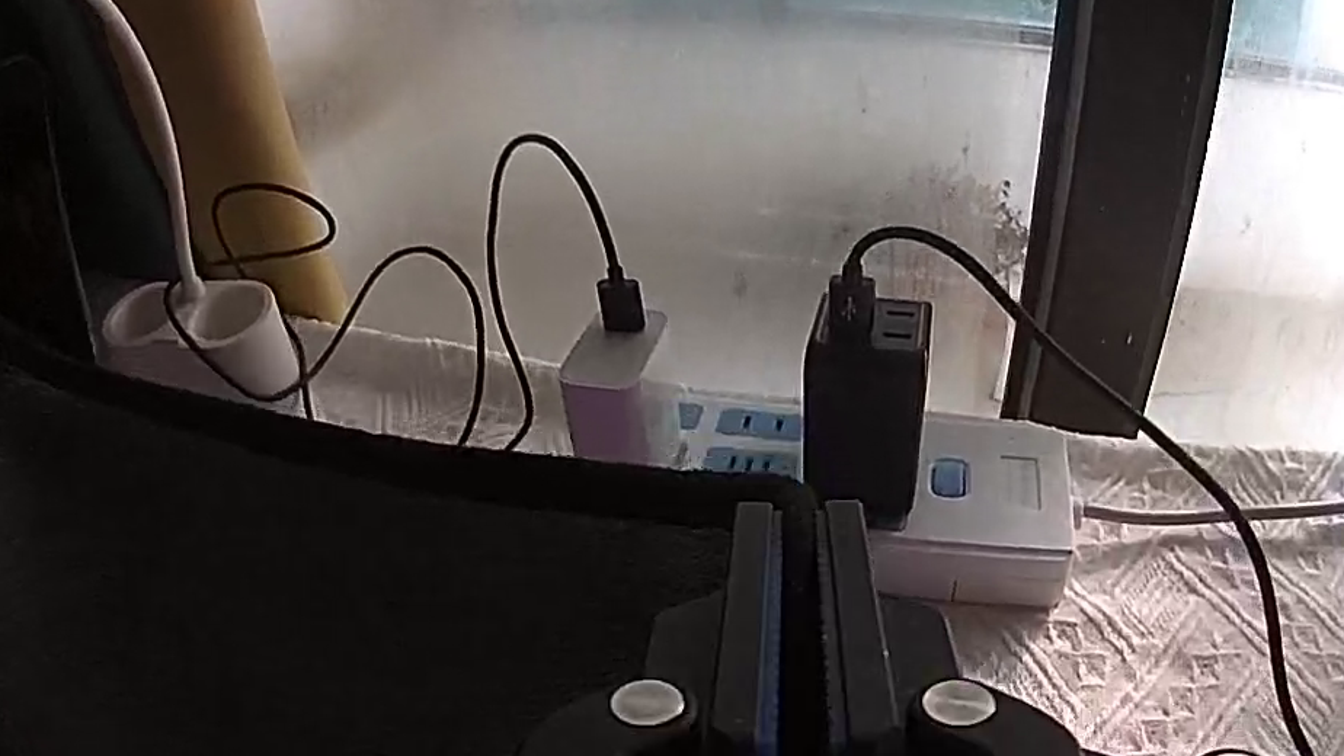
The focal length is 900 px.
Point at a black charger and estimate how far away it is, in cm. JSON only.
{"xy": [866, 354], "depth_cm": 27.1}
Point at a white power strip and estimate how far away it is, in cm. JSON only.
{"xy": [988, 537], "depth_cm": 29.1}
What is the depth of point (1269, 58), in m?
0.377
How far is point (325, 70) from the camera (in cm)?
48.4
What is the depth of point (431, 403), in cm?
38.6
